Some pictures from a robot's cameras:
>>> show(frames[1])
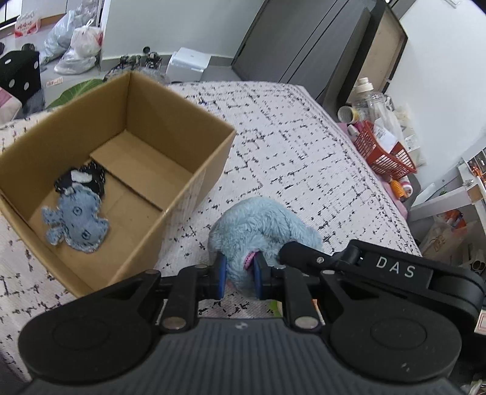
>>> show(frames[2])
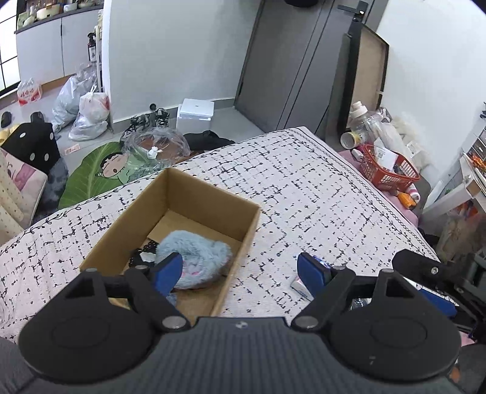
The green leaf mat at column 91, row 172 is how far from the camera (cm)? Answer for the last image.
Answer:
93.1 centimeters
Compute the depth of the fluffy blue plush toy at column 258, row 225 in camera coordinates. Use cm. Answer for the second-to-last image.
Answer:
14.4 centimeters
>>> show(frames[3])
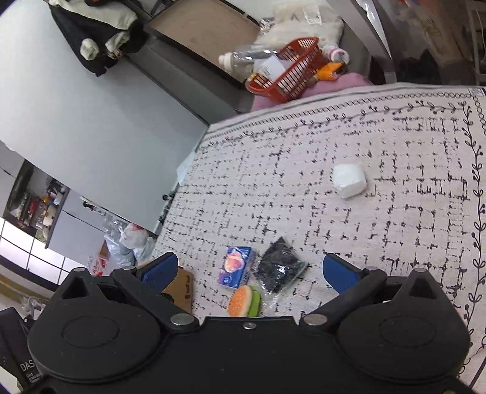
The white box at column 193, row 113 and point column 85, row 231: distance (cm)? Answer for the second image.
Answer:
103.0 centimeters
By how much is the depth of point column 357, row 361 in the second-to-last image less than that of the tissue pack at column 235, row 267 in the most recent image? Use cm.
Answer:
30.6 centimeters
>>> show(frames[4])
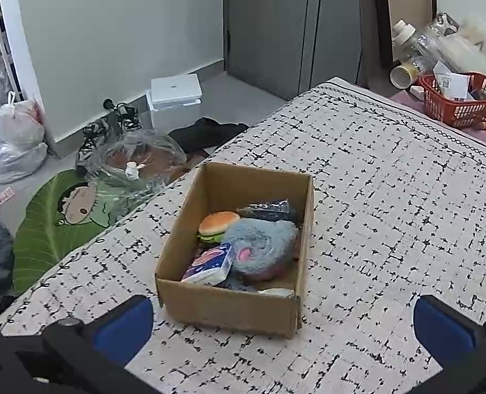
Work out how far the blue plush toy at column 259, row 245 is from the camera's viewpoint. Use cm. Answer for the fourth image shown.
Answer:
48.4 centimeters
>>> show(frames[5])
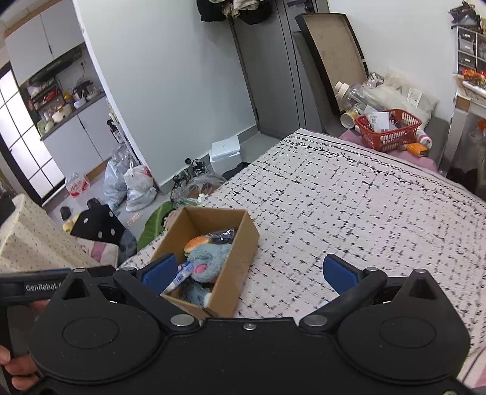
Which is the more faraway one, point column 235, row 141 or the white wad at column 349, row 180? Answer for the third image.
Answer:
Point column 235, row 141
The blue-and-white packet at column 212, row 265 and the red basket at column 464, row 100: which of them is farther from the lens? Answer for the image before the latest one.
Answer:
The red basket
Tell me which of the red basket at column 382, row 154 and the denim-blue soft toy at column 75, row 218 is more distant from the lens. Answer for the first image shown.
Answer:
The red basket
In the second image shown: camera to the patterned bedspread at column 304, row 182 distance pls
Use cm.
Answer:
49.1 centimeters
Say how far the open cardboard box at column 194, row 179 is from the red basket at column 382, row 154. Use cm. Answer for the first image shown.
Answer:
50.4 centimeters
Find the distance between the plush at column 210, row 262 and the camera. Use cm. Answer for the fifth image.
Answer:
39.4 centimeters
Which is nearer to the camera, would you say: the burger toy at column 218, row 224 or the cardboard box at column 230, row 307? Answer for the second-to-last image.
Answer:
The cardboard box
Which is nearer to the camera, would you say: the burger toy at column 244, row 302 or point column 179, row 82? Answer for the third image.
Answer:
The burger toy at column 244, row 302
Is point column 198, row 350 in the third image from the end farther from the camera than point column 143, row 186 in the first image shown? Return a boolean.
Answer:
False
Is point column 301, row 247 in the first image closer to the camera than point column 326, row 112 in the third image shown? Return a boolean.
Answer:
True
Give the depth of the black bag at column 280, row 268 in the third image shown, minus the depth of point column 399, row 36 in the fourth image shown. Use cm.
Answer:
-58.1 centimeters
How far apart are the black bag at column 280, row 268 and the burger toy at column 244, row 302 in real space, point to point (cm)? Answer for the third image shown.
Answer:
6.6 centimeters
